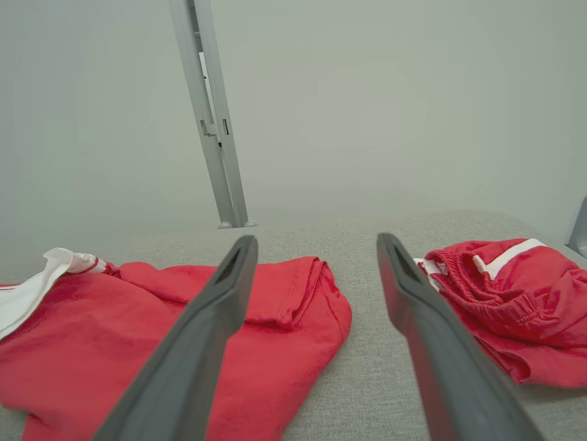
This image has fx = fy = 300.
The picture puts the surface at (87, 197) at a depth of 78.7 cm.
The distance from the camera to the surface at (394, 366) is 23.4 cm.
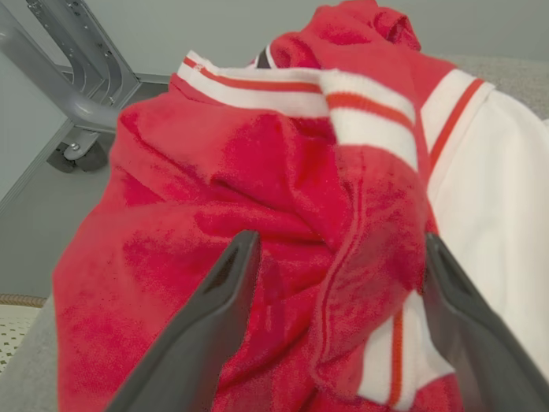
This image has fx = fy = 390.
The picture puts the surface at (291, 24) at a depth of 54.8 cm.
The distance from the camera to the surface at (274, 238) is 11.8 cm.
